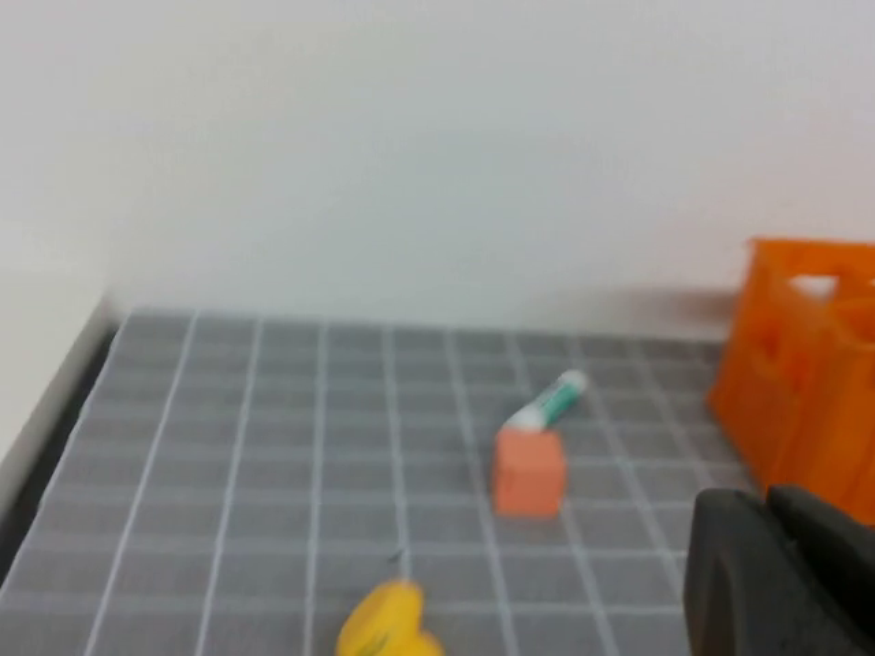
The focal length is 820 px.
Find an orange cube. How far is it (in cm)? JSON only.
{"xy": [529, 458], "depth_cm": 47.9}
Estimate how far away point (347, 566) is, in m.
0.443
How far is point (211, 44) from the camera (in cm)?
56.9
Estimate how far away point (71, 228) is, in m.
0.637
